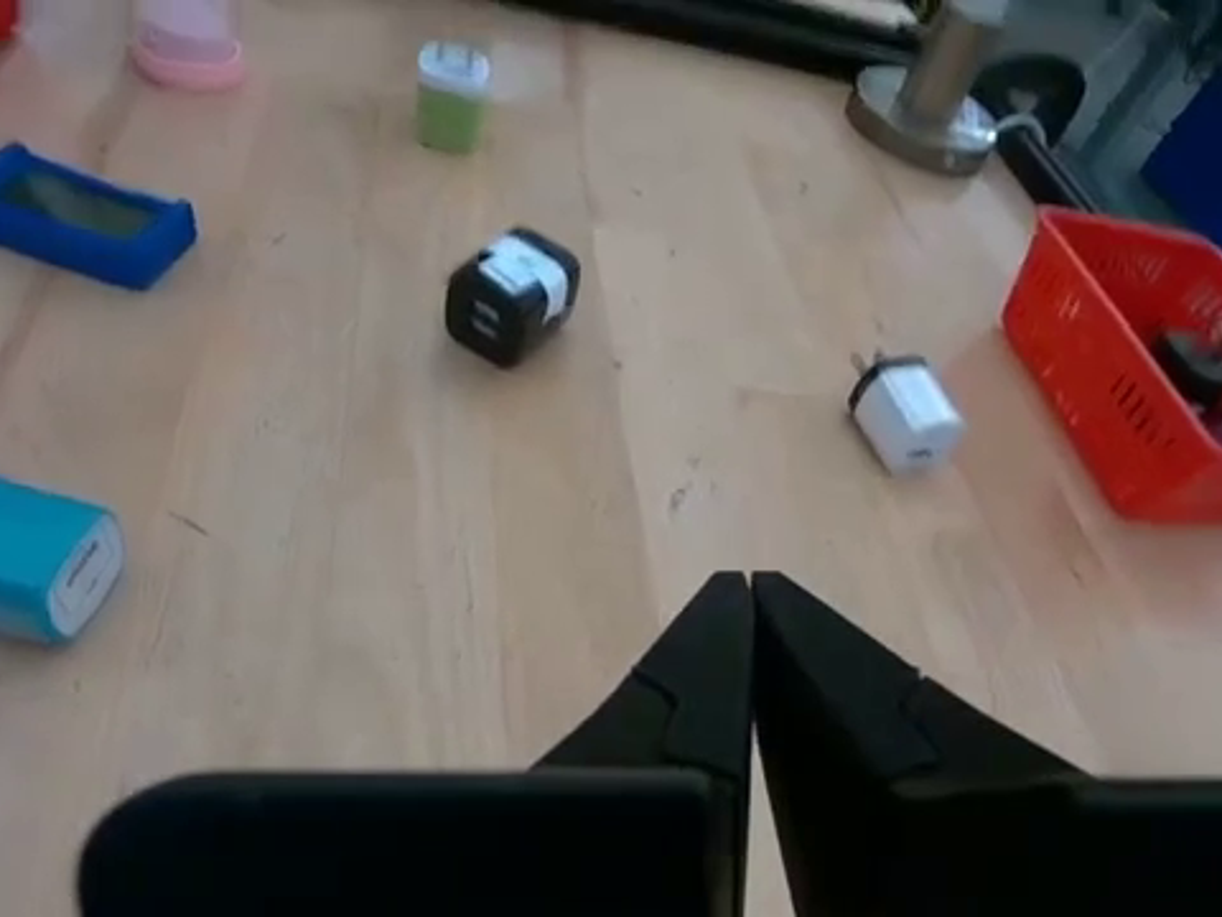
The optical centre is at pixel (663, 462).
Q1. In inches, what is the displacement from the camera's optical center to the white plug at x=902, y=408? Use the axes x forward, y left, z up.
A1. (12.1, -3.5, 0.8)

